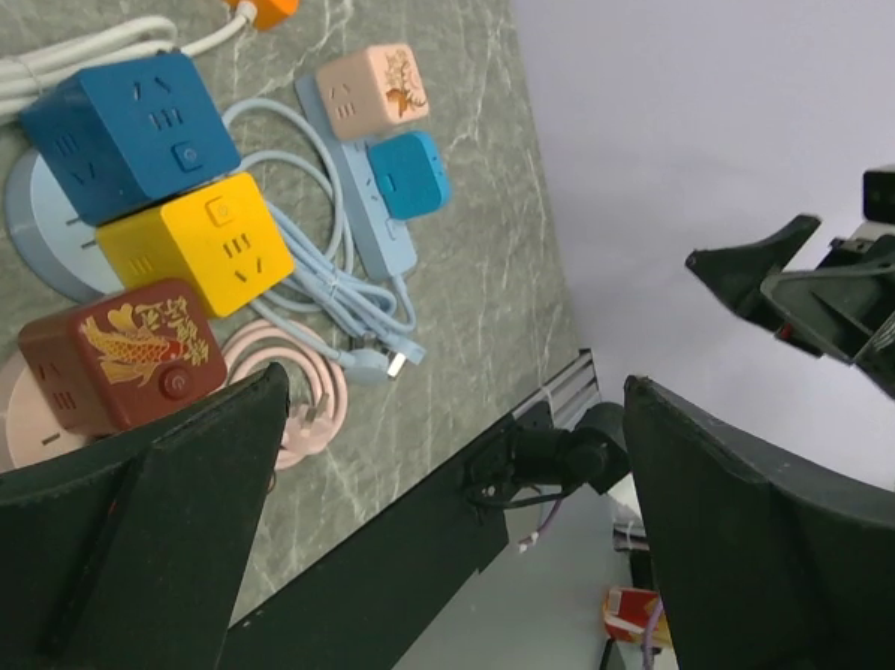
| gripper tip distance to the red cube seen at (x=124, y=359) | 0.17 m. |
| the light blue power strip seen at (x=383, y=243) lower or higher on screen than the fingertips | Higher. |
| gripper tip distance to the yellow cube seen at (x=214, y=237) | 0.19 m. |
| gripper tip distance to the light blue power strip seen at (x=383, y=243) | 0.35 m. |
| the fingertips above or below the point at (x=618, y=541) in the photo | Above. |
